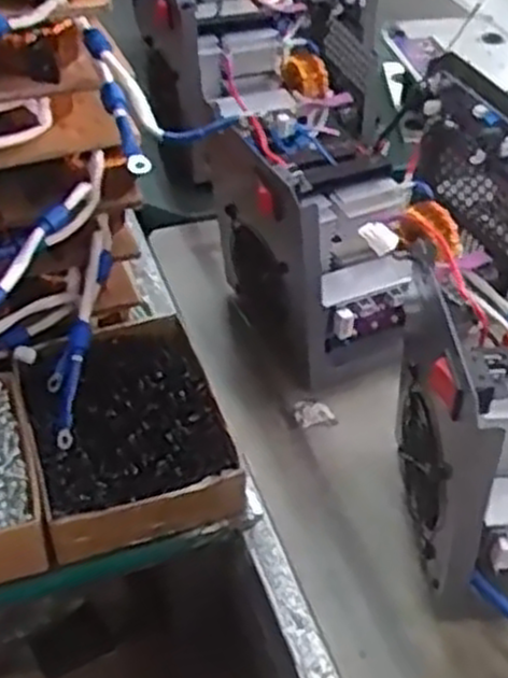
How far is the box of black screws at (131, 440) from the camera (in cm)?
60.8
